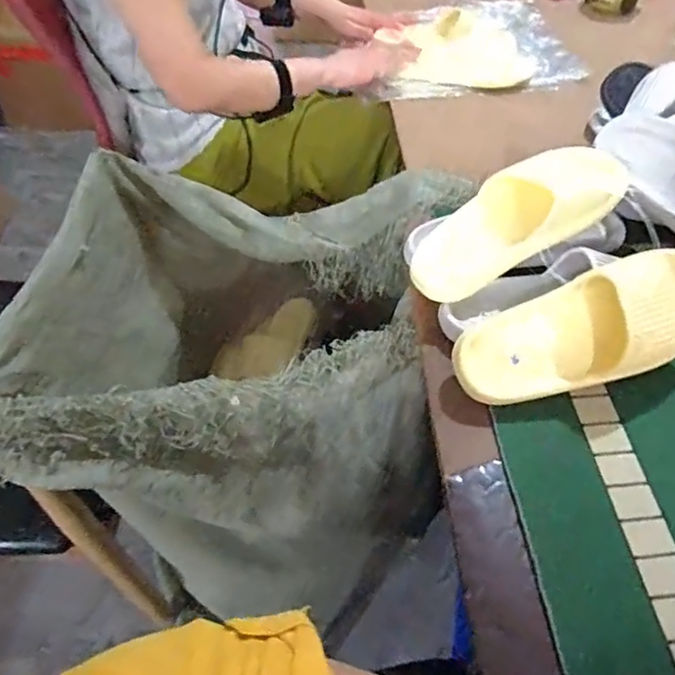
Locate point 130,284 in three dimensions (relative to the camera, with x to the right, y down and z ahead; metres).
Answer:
(-0.292, -0.076, 0.828)

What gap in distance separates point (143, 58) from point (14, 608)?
98.4 cm

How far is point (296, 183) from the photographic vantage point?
1.064 meters

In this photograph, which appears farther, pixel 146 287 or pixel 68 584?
pixel 68 584

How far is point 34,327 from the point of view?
0.613 m

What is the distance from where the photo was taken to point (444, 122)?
0.824 m

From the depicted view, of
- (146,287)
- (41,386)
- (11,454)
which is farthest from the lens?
(146,287)

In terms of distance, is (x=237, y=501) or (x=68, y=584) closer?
(x=237, y=501)

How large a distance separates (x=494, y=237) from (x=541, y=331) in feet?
0.386

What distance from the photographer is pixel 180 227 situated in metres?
0.941

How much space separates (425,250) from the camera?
60.9cm

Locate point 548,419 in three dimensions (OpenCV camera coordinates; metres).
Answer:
(0.200, 0.078, 0.538)

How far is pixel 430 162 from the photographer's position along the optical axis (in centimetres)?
79.9

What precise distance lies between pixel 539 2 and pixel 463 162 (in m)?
0.642

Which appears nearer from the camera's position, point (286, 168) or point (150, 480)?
point (150, 480)

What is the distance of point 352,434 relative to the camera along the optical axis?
2.740 ft

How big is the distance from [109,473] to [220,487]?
143 millimetres

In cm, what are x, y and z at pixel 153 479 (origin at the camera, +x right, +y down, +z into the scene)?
(-19.5, 15.1, 62.2)

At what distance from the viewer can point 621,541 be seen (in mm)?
469

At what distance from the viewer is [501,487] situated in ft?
1.642

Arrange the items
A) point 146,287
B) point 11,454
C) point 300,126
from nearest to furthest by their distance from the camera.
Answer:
point 11,454 → point 146,287 → point 300,126

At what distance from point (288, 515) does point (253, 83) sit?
0.690 m

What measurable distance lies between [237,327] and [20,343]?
0.524 meters
